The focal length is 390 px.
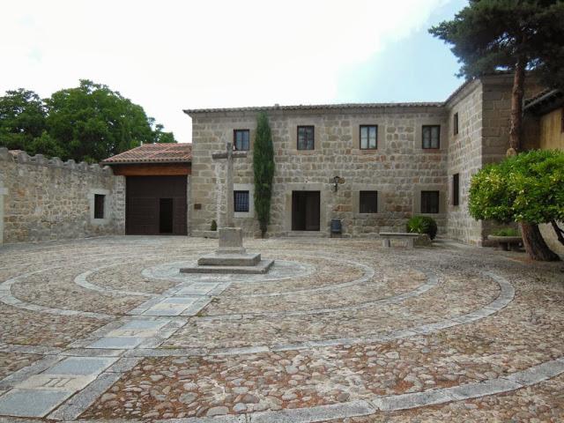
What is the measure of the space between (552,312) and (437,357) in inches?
103

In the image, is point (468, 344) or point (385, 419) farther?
point (468, 344)

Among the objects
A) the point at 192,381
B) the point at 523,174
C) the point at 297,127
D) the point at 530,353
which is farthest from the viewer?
the point at 297,127

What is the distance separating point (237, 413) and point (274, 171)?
51.9 feet

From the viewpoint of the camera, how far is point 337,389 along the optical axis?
9.57 feet

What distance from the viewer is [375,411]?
2.61 meters

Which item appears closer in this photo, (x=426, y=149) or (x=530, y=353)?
(x=530, y=353)

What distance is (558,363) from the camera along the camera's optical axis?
3385 mm

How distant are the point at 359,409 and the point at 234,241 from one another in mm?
6692

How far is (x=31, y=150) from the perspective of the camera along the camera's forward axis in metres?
25.0

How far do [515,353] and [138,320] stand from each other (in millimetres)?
3974

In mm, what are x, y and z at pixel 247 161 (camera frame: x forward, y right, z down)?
(18203, -1619, -2315)

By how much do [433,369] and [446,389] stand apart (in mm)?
364

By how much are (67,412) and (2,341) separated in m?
1.90

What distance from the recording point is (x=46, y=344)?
3807mm

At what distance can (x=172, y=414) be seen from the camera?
257 cm

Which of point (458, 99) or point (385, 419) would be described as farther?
point (458, 99)

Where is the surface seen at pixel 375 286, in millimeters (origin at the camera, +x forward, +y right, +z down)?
(6629, 1589, 1276)

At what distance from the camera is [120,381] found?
301 centimetres

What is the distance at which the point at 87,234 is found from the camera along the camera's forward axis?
58.0ft

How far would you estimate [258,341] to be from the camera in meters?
3.90

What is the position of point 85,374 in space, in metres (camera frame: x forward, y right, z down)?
(3.12, -1.56, 1.30)

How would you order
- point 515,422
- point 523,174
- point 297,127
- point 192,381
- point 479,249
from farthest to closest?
1. point 297,127
2. point 479,249
3. point 523,174
4. point 192,381
5. point 515,422
